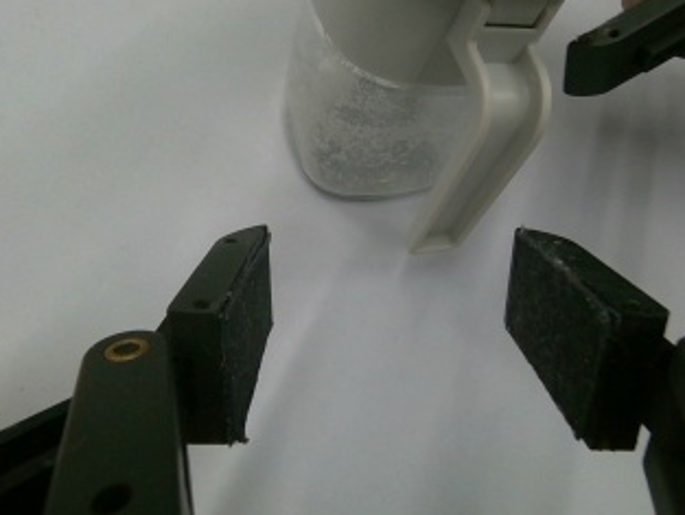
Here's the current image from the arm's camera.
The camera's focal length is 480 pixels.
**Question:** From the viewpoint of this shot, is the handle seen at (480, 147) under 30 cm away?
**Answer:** yes

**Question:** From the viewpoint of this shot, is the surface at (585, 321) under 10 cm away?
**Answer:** yes

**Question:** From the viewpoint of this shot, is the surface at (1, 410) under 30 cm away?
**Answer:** yes

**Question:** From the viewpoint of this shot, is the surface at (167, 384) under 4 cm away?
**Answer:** no

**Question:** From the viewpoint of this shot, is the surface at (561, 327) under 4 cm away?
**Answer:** no

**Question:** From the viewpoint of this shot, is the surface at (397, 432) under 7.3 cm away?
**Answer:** no

